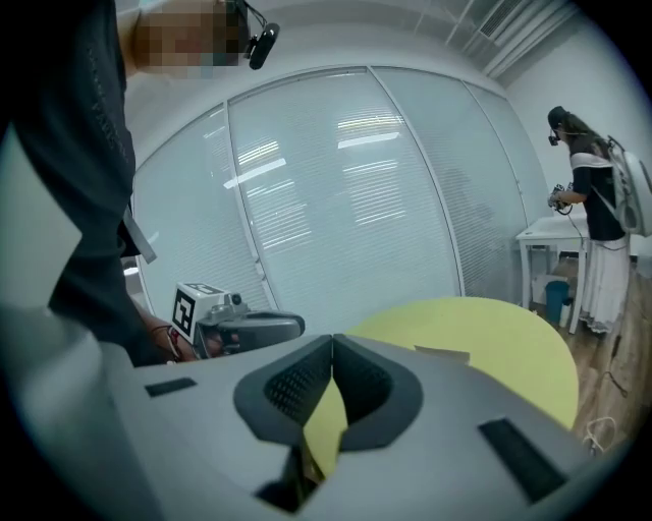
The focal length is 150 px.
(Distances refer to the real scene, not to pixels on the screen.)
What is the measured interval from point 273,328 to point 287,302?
0.653 m

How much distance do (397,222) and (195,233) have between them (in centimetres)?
116.8

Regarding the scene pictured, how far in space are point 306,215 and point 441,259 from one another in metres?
0.831

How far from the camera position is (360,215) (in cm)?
76.8

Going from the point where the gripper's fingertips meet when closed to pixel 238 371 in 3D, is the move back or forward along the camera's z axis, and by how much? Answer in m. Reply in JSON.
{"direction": "back", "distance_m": 0.060}

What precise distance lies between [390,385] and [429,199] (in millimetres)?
1002

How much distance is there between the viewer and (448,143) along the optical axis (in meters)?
0.747

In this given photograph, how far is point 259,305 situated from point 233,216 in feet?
1.666

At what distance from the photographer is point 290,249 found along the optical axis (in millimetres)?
764

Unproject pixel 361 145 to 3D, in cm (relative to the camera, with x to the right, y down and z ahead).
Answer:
(17.7, -64.0, 73.9)

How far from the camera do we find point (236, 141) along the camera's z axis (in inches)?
27.95

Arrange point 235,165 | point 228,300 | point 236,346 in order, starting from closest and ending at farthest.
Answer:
point 236,346
point 228,300
point 235,165

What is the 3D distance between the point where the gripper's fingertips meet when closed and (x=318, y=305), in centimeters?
71.4

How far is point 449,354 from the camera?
29.8 centimetres

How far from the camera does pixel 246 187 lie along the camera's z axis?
2.401 feet

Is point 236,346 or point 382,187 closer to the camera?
point 236,346

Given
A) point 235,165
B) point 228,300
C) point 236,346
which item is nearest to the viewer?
point 236,346

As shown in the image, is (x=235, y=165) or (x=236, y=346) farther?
(x=235, y=165)

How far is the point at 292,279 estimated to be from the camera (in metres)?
0.774

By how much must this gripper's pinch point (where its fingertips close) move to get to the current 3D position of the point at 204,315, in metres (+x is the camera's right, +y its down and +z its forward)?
(-0.157, 0.022, 0.054)

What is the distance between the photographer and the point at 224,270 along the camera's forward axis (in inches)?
29.64

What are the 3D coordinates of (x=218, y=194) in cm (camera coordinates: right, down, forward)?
(-63.6, -36.5, 72.9)

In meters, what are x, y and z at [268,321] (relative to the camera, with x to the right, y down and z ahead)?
(-0.075, 0.077, 0.173)

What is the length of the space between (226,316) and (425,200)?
1.008 metres

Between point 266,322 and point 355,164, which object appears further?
point 355,164

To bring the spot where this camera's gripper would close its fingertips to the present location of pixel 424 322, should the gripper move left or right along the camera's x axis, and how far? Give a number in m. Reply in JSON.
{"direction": "right", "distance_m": 0.398}

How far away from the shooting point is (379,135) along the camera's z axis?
738mm
